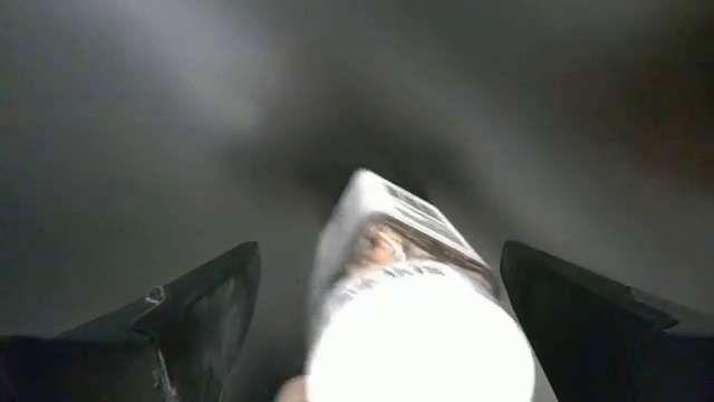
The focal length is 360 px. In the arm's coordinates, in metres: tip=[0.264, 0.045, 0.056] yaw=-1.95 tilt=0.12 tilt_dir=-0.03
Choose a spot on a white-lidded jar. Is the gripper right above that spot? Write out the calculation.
White-lidded jar: at (413, 302)
Where the gripper would land: (390, 260)
Gap right in the image ≈ 0.002 m
Gap up in the image ≈ 0.009 m (as if seen from straight overhead; perspective puts the point's pixel below the landing spot)
Image right, in the arm's axes = (cos(yaw), sin(yaw)) = (cos(-1.95), sin(-1.95)) = (-0.370, -0.929)
Image up, in the arm's axes = (-sin(yaw), cos(yaw)) = (0.929, -0.370)
Move = gap right × image right + gap up × image up = 0.002 × (-0.370, -0.929) + 0.009 × (0.929, -0.370) = (0.008, -0.005) m
Target = tip + move = (0.264, 0.045) + (0.008, -0.005) = (0.272, 0.040) m
Length of the move = √(0.008² + (-0.005)²) = 0.009 m
Lined up (within 0.02 m)? 0.009 < 0.02, so yes
